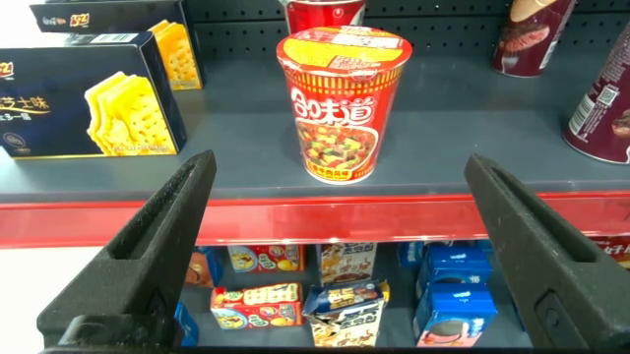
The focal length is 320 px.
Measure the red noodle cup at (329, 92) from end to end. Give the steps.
Physical size: about 10.9 cm
Endpoints: (306, 165), (351, 27)
Size in pixels = sqrt((351 - 306)^2 + (165 - 27)^2) = 145 px
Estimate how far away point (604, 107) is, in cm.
26.2
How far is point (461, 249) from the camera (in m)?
0.517
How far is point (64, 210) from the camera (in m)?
0.246
